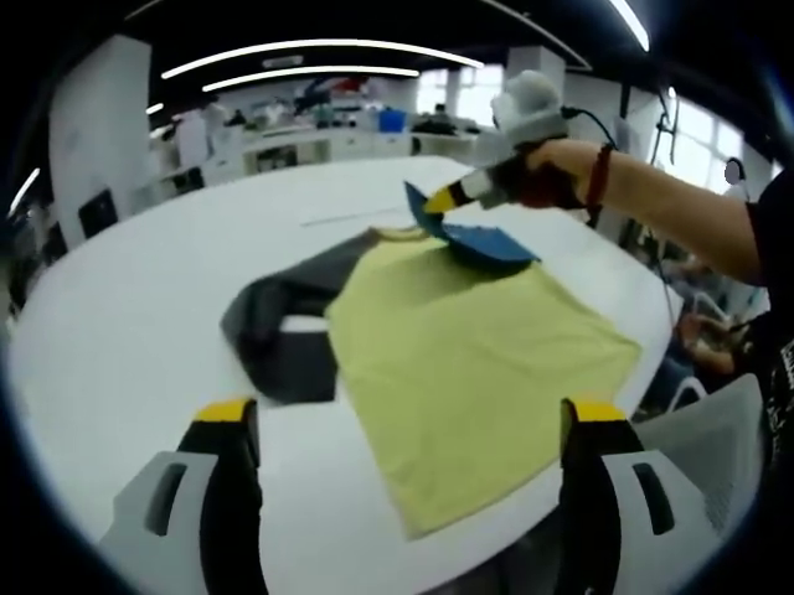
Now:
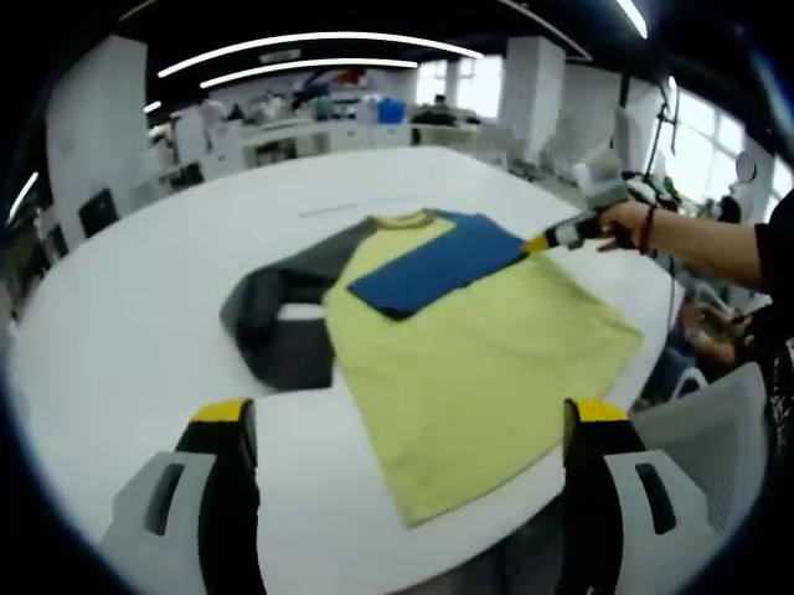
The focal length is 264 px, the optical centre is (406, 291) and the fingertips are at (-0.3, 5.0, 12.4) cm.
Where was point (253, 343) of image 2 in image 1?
[256, 356]
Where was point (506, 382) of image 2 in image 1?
[506, 395]
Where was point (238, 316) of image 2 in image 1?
[240, 327]
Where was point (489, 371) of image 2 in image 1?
[489, 383]
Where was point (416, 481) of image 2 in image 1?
[418, 491]
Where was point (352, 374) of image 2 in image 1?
[355, 387]
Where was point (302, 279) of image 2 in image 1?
[304, 291]
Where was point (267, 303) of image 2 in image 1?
[269, 314]
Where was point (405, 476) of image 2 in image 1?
[407, 486]
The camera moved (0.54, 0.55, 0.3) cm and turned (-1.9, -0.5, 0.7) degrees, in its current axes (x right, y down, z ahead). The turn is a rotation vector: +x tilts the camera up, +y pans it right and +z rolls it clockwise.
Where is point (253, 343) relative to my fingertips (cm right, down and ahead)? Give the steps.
Same point in image 1: (256, 356)
Lens distortion: too large to triangulate
Depth: about 23.2 cm
Right of the camera: about -15.5 cm
Down from the camera: about 5.3 cm
From the fingertips = (right, down, depth) - fingertips = (-15.5, 5.3, 23.2) - (-0.3, 5.0, 12.4) = (-15.2, 0.3, 10.8) cm
Between the fingers? no
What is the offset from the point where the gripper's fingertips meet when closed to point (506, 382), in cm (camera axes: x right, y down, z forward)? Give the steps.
Same point in image 1: (506, 395)
Lens distortion: too large to triangulate
Depth: about 23.0 cm
Right of the camera: about 9.6 cm
Down from the camera: about 8.8 cm
From the fingertips = (right, down, depth) - fingertips = (9.6, 8.8, 23.0) - (-0.3, 5.0, 12.4) = (9.9, 3.8, 10.6) cm
Between the fingers? no
